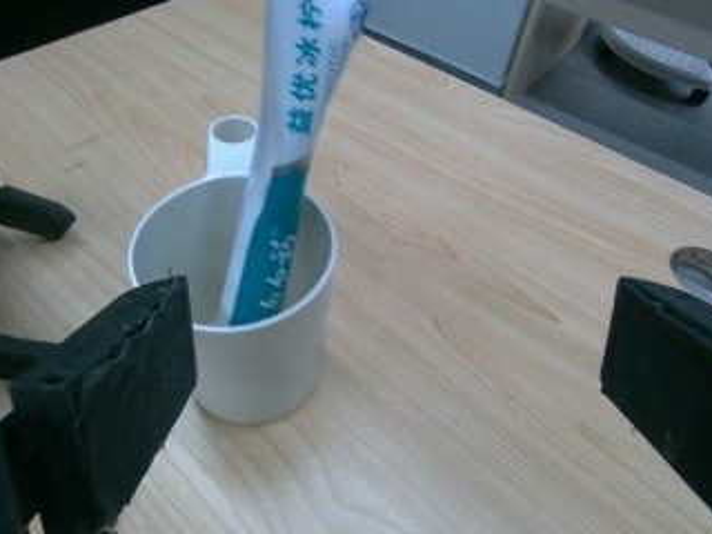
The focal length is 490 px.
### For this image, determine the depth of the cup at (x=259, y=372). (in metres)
Around 0.186 metres.

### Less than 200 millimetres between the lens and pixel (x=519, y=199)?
No.

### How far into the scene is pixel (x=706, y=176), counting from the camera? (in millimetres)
Around 1354 millimetres.

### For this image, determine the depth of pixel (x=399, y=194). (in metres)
Around 0.343 metres.

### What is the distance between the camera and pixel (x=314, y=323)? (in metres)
Around 0.183 metres.

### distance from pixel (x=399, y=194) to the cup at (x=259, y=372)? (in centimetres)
Around 19.4 centimetres.

